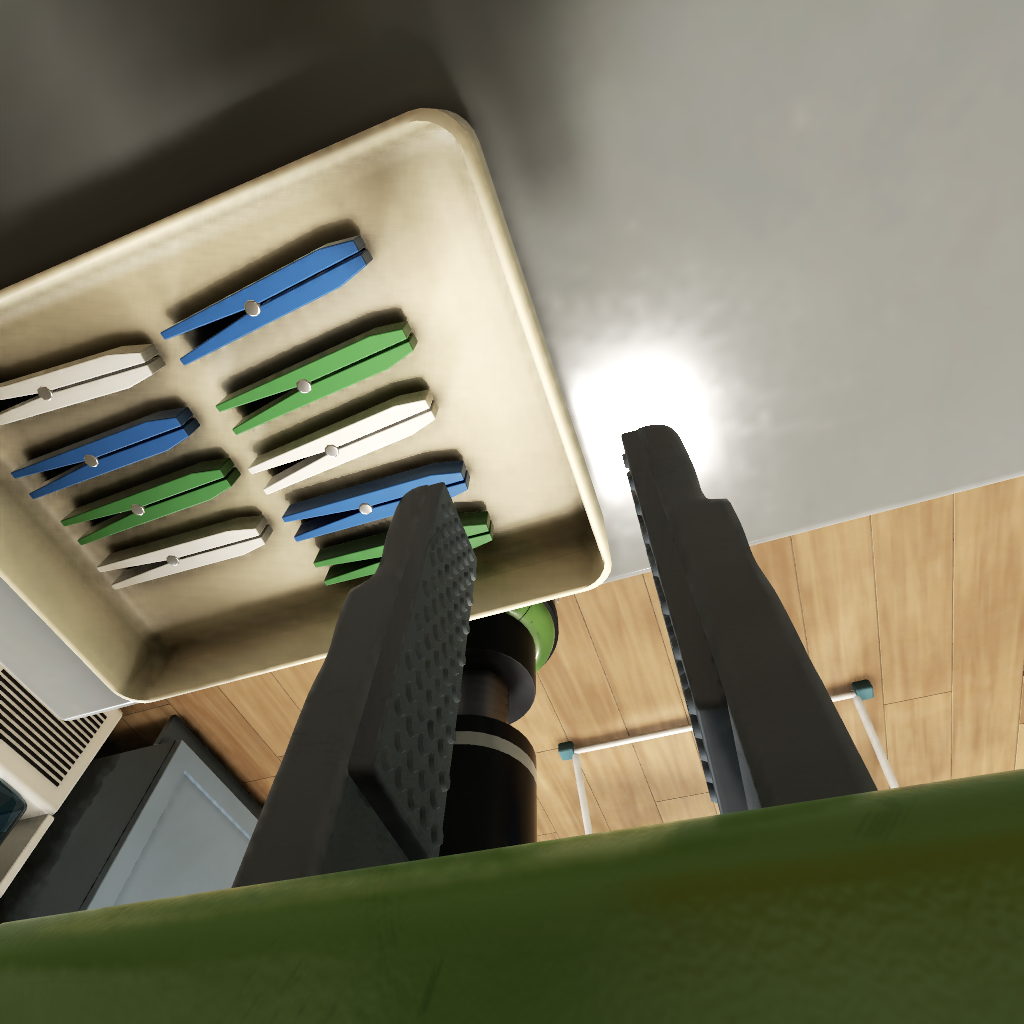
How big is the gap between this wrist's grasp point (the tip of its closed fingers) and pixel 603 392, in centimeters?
9.5

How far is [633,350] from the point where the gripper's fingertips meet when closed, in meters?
0.096

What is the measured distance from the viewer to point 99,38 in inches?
7.02

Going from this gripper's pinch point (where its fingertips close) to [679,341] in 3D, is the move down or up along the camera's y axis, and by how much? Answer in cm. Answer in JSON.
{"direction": "up", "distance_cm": 5.0}

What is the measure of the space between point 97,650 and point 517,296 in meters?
0.230

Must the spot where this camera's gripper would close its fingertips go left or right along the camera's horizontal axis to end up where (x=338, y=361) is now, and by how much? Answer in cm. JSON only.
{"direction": "left", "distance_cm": 6.5}

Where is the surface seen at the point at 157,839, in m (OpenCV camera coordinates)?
(-0.776, 0.717, 1.383)

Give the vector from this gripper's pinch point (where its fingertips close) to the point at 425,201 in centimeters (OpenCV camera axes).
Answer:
(-3.4, -8.7, 5.0)

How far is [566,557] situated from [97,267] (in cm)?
18.9

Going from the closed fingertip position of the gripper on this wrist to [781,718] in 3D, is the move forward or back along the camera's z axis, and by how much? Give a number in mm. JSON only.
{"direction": "back", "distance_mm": 84}

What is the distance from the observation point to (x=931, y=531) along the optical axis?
1258mm

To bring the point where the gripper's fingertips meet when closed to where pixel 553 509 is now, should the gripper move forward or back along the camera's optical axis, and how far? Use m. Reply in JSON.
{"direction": "forward", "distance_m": 0.107}

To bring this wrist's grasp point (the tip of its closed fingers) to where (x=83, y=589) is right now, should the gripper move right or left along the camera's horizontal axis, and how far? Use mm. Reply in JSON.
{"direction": "left", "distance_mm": 189}

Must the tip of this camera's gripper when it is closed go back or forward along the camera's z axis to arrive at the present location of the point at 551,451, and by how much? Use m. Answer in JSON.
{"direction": "forward", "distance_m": 0.094}

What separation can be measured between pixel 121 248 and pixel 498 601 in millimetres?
164

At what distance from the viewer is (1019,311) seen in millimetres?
211

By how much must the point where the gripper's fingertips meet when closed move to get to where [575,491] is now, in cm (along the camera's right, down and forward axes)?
(1.8, 0.1, 10.2)

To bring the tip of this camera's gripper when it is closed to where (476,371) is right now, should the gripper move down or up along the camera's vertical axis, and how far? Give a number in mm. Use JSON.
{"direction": "up", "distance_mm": 41}

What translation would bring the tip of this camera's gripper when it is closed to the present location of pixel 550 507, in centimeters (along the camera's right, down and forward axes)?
(0.8, 0.7, 10.7)

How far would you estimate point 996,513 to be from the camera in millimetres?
1232
